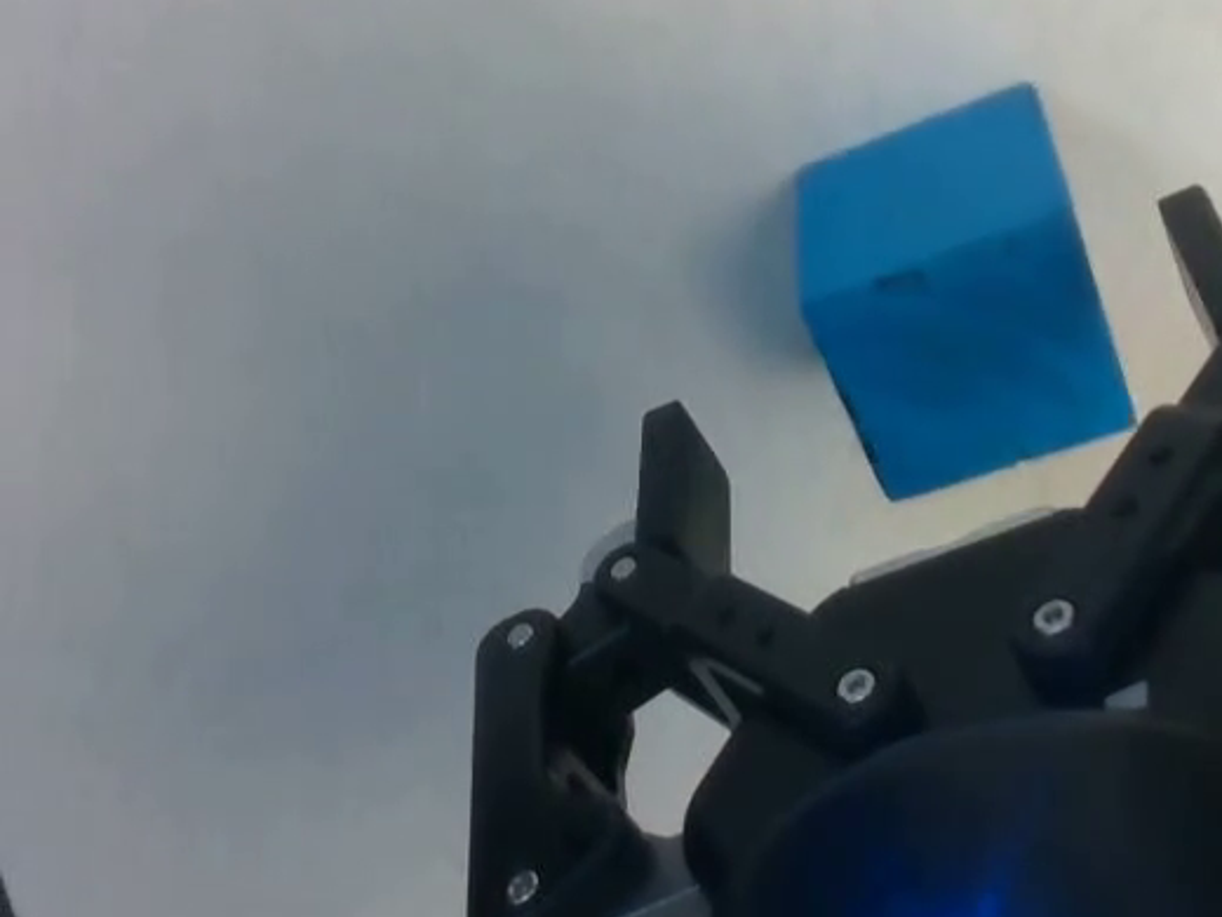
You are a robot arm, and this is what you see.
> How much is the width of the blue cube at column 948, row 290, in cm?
4.7 centimetres, roughly.
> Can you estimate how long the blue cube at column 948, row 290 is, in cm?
About 6.7 centimetres.
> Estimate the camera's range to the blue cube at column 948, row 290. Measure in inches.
Somewhere near 9.6 inches.
